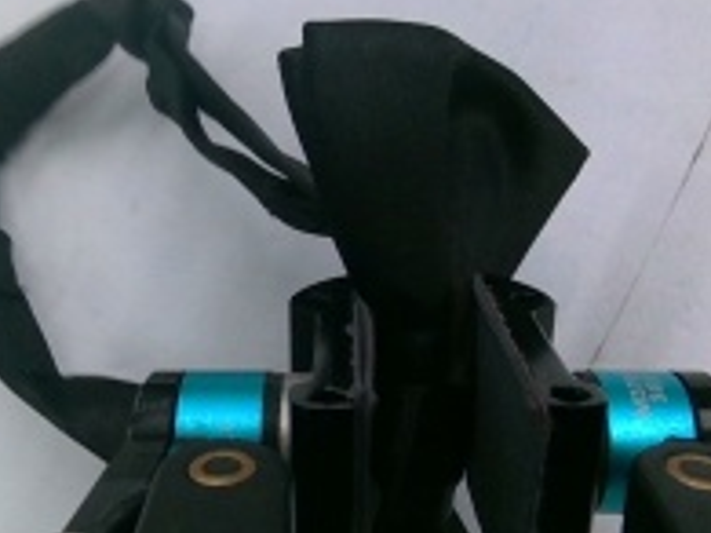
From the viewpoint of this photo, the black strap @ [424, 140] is 3.5 in away.
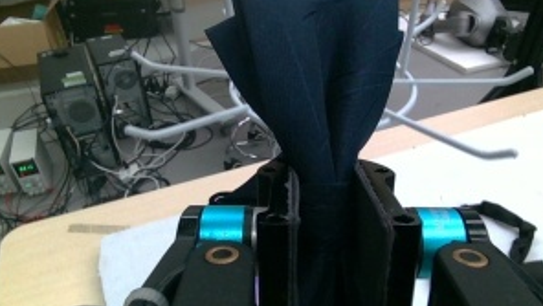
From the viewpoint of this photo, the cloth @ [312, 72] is 3.1 in away.
